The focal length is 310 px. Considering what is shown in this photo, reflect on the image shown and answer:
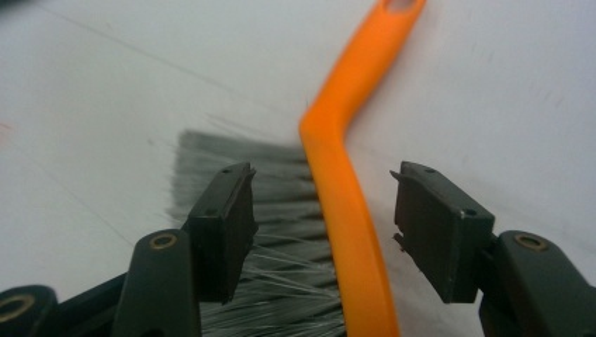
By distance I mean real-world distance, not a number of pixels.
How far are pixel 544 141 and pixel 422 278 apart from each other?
7.7 cm

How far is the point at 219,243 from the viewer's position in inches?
2.69

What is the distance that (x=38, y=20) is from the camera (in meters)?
0.243

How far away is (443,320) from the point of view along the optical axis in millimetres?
105

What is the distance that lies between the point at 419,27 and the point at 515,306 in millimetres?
151

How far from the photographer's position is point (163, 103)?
17.6 cm

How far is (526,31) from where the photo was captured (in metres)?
0.148

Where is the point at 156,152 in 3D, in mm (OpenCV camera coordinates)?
(-74, -8, 161)

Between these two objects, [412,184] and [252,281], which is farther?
[252,281]

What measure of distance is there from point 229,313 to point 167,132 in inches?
4.09

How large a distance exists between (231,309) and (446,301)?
69mm

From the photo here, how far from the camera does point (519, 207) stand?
11.6 centimetres

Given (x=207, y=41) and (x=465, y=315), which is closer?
(x=465, y=315)

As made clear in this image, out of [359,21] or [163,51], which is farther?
[163,51]

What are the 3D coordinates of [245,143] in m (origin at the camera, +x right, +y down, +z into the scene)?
(-0.026, -0.012, 0.152)

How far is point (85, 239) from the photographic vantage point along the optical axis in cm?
14.7

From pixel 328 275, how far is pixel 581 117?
12.3 centimetres

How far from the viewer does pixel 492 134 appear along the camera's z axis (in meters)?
0.130

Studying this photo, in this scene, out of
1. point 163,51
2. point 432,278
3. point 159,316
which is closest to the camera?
point 159,316

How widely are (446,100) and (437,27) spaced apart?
0.155 feet

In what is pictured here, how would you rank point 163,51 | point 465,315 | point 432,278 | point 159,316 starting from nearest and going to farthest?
point 159,316, point 432,278, point 465,315, point 163,51

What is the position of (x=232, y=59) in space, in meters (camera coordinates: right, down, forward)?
(-0.038, -0.064, 0.179)

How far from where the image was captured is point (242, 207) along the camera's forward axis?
0.084 meters
